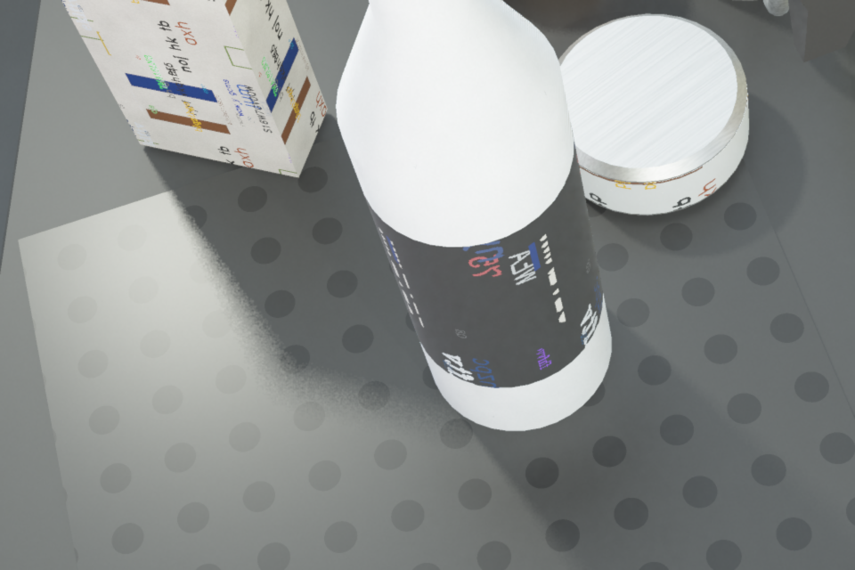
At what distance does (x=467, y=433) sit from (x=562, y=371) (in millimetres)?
58

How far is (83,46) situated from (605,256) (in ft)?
0.919

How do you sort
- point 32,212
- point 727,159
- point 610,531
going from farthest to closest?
point 32,212
point 727,159
point 610,531

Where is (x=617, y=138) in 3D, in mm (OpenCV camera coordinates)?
(79, -61, 799)

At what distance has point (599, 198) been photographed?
0.815m

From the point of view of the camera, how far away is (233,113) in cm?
82.6

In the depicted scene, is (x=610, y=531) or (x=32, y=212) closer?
(x=610, y=531)

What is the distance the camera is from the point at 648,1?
0.876m

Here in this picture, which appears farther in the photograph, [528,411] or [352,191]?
[352,191]

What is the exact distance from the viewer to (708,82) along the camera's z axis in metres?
0.805

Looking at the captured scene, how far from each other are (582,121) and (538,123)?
188 millimetres

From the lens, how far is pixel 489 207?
0.633 m

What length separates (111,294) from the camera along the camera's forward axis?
33.33 inches

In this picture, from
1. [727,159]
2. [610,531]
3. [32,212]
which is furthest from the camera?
[32,212]

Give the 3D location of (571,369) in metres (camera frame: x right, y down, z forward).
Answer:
(0.056, 0.033, 0.752)

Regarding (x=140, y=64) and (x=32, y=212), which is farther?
(x=32, y=212)

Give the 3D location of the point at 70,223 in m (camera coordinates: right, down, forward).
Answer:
(-0.161, -0.027, 0.869)

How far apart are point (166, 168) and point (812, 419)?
0.312m

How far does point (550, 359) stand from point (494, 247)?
0.094m

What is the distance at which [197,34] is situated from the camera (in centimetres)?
77.6

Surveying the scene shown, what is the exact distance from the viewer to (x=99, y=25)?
31.38 inches

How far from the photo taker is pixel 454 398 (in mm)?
778

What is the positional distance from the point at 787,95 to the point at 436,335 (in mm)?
216
